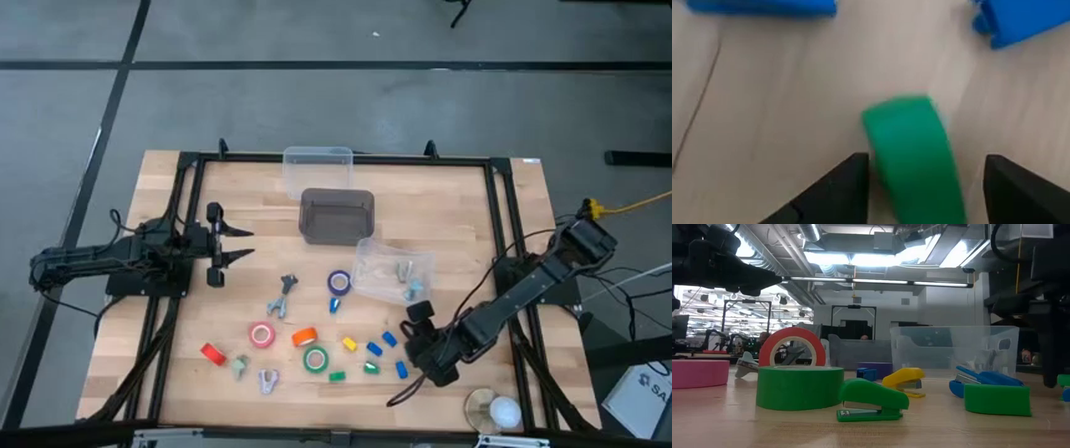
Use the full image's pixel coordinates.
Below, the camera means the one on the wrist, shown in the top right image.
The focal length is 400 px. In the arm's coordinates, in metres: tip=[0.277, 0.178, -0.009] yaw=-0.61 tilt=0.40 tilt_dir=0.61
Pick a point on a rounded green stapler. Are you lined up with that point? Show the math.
Rounded green stapler: at (915, 170)
Going straight down, the gripper lands at: (933, 174)
Offset right in the picture ≈ -0.007 m
Offset up in the picture ≈ 0.003 m
Picture right, in the arm's axes = (cos(yaw), sin(yaw)) = (cos(-0.61), sin(-0.61)) = (0.820, -0.573)
Picture up, in the arm's axes = (-sin(yaw), cos(yaw)) = (0.573, 0.820)
Move = offset right × picture right + offset up × picture up = -0.007 × (0.820, -0.573) + 0.003 × (0.573, 0.820) = (-0.004, 0.006) m
New position = tip + move = (0.277, 0.178) + (-0.004, 0.006) = (0.273, 0.184) m
Length of the move = √((-0.004)² + 0.006²) = 0.007 m
Lined up (within 0.02 m)? 0.007 < 0.02, so yes
